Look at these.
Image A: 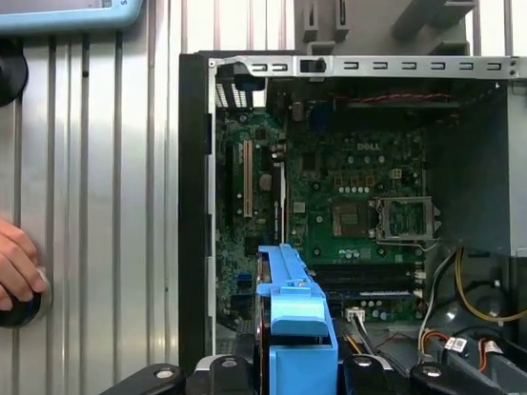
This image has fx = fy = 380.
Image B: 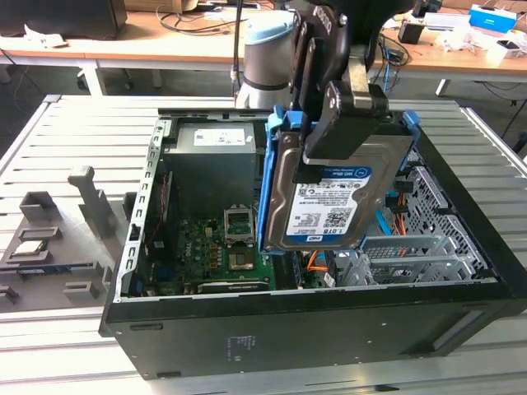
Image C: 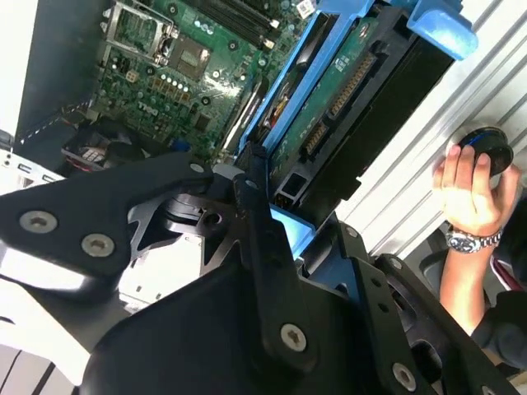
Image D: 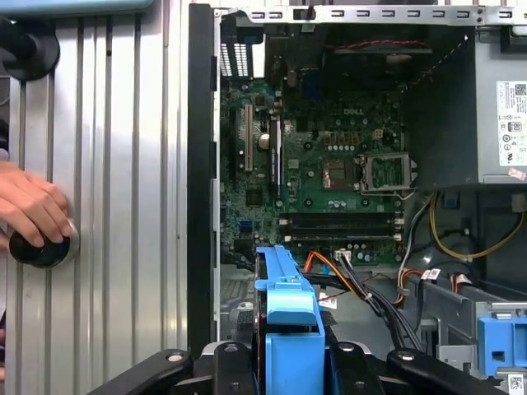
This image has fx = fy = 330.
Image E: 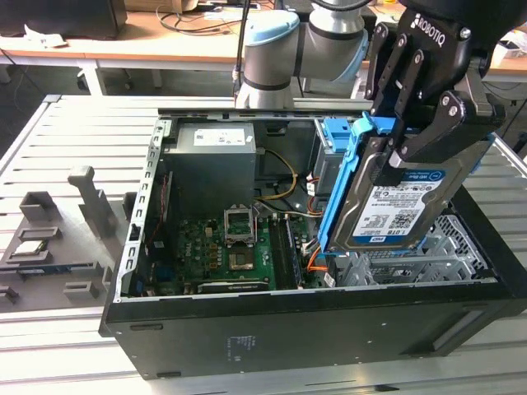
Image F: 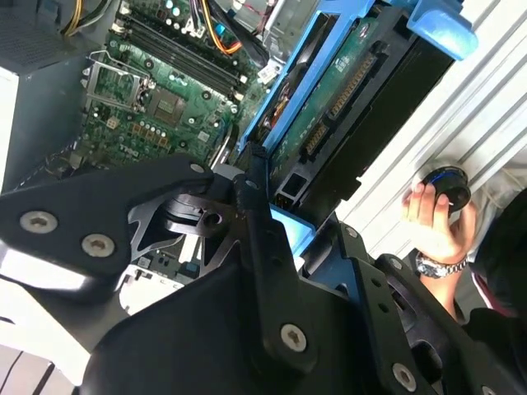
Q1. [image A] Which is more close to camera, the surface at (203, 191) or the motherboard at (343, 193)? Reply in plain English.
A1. In the depth comparison of the surface at (203, 191) and the motherboard at (343, 193), the closer one is the surface at (203, 191).

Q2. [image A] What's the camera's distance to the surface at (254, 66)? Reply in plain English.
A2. The distance from the camera to the surface at (254, 66) is 279 millimetres.

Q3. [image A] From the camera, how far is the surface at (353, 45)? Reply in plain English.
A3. The depth at the surface at (353, 45) is 449 millimetres.

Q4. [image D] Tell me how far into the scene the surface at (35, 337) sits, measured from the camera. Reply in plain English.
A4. The surface at (35, 337) appears at a camera distance of 441 millimetres.

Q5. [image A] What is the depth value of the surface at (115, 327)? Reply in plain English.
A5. The surface at (115, 327) appears at a camera distance of 449 millimetres.

